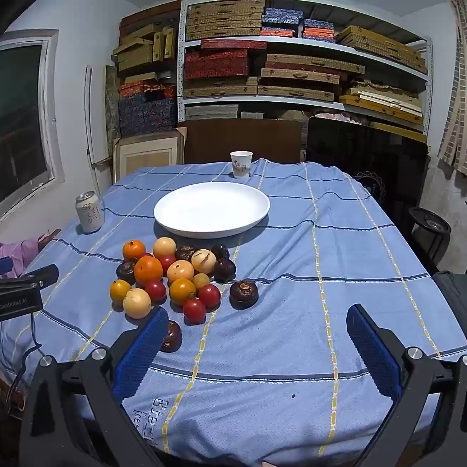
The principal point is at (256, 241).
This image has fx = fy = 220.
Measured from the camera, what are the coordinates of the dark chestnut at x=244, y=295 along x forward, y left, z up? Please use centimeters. [28.7, 1.9, -6.7]
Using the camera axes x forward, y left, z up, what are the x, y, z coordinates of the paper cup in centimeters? [66.4, 5.9, 27.6]
